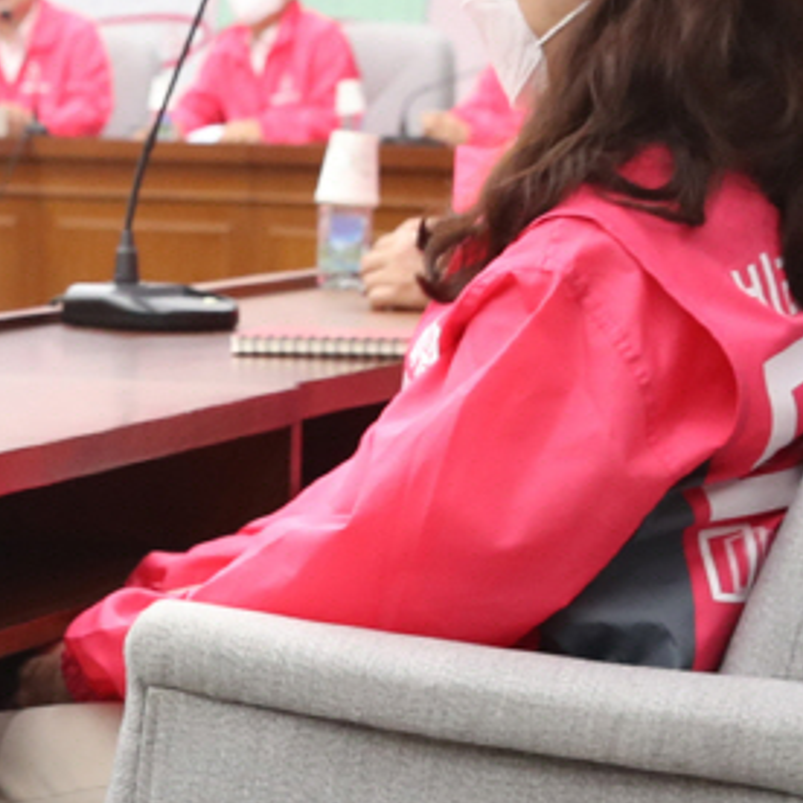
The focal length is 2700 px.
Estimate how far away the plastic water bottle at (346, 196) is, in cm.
379.1
